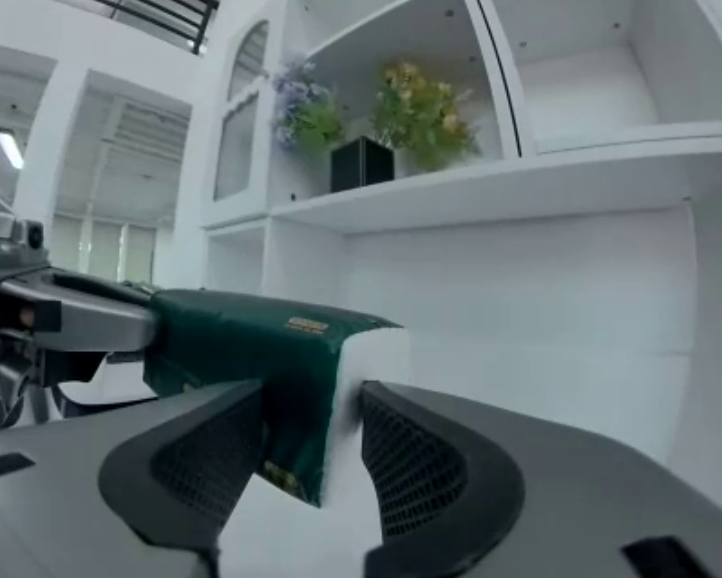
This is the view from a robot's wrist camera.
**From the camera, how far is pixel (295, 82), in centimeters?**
38.4

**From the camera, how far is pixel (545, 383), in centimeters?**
43.3

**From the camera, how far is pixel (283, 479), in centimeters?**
11.5

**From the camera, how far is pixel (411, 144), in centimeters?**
48.1

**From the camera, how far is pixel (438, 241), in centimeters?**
53.7

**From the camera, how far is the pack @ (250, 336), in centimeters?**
11.4

